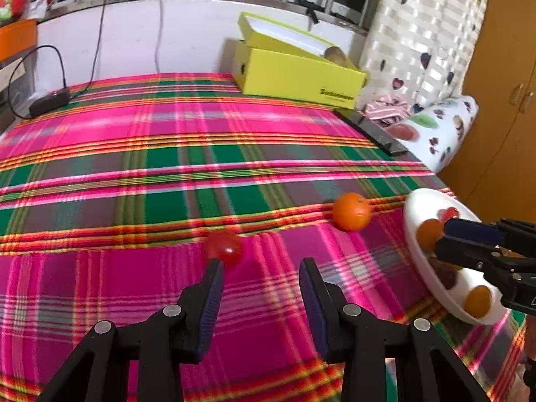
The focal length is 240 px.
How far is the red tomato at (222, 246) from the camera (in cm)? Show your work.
Physical size ≈ 2.7 cm
Endpoints: (205, 237), (242, 256)
Apparent size = √((242 - 205)² + (256 - 237)²) = 42 px
Depth = focal length · physical size / apparent size = 240 · 2.7 / 42 = 15.4 cm
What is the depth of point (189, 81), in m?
0.449
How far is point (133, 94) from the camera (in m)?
0.366
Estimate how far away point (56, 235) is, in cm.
14.5
